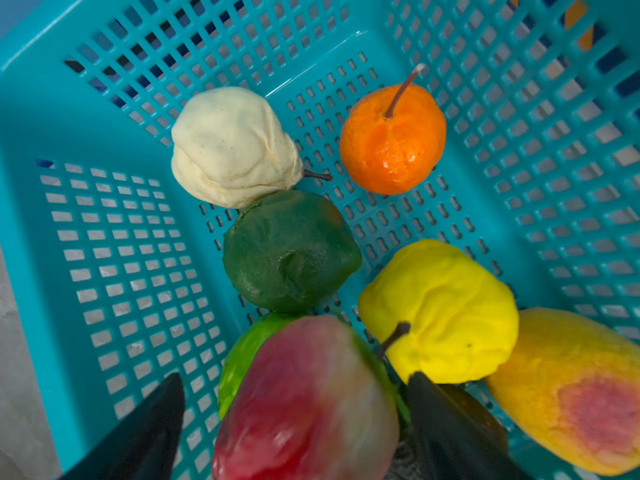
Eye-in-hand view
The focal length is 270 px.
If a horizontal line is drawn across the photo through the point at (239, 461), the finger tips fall above it.
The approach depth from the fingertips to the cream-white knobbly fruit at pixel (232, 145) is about 90 mm.
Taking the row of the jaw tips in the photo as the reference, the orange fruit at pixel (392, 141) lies above it.
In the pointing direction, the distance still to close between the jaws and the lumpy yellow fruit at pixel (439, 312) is 30 mm.
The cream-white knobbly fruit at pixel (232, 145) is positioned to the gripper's left.
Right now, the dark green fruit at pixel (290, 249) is 58 mm from the gripper tips.
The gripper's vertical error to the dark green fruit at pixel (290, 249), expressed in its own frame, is 23 mm up.
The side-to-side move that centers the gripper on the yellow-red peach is 119 mm to the right.
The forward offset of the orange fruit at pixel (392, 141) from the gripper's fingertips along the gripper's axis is 91 mm.
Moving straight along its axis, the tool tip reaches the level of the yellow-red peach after 11 mm.
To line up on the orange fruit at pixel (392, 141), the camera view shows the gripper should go up.
